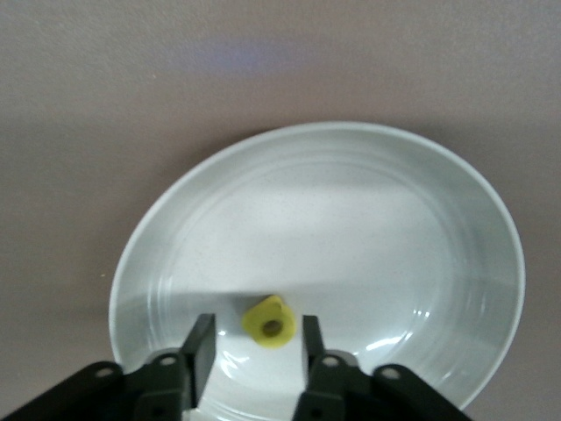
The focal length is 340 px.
how far apart pixel (x=150, y=277) and pixel (x=372, y=62)
Measure in centimetres. Answer in a sentence.
My estimate is 14.0 cm.
At what distance from the camera does pixel (x=7, y=143) appear? Measure in centimetres. Tell me briefly.
14.7 cm from the camera.
Give the 3D distance separating pixel (x=7, y=143) and pixel (x=117, y=311). Measure in centimetres. Tell me briefly.
approx 8.8 cm
Please report the distance between the lens and pixel (x=117, y=311). Measure in centimetres. Answer in a sentence.
That's 15.2 cm.
Are the camera and pixel (x=508, y=324) separated by more than 30 cm?
no
Is the separation between pixel (x=493, y=203) and the camera under 6.2 cm?
no
